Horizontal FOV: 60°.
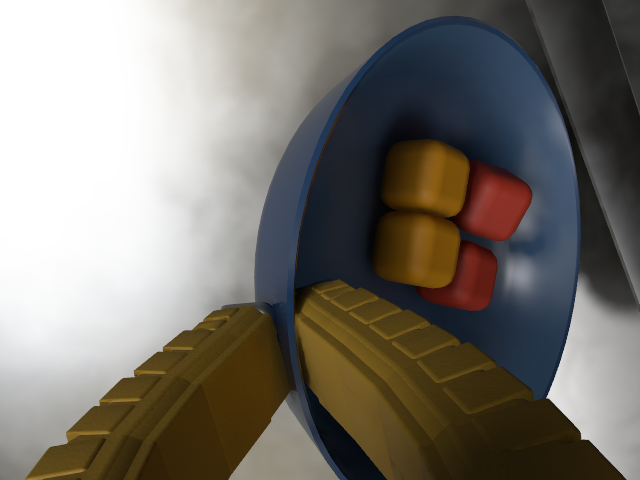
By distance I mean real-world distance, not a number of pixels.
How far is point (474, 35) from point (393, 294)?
11.3cm

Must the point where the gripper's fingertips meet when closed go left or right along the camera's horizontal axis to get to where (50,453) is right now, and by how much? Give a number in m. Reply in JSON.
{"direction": "left", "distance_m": 0.042}

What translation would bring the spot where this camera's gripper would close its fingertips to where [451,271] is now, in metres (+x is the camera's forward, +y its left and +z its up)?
(0.061, -0.064, 0.016)

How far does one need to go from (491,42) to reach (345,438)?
0.160 m

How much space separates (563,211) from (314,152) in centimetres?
16.5

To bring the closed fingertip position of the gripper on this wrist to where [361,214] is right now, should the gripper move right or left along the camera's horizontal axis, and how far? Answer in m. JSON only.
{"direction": "right", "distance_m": 0.027}

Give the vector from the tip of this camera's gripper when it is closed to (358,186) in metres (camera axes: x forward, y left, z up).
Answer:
(0.064, -0.026, 0.052)

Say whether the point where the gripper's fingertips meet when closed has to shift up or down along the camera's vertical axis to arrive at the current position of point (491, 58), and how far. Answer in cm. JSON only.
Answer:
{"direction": "up", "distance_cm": 10.1}

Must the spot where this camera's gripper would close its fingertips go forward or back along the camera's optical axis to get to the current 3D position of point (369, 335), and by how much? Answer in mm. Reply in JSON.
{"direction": "back", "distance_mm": 43}

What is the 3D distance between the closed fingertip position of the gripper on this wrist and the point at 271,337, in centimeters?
1.4

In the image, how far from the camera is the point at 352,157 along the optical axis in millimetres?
227

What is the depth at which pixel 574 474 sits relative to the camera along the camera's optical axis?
72mm

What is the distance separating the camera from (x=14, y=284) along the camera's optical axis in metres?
0.364

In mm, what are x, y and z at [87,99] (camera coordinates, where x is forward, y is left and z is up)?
(336, 141, 85)

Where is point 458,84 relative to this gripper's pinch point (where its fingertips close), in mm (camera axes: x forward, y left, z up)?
(68, -68, 95)

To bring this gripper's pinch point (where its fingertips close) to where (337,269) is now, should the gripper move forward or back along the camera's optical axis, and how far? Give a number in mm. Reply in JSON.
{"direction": "forward", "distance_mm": 59}

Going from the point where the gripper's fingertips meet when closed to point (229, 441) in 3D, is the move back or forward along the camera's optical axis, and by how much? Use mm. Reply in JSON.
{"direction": "back", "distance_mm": 35}

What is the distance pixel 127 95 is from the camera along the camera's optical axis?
0.337 m

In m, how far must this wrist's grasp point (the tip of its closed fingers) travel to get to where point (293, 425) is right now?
0.265

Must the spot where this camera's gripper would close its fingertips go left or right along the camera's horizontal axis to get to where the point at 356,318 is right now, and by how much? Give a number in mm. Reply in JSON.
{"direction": "right", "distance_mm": 19}
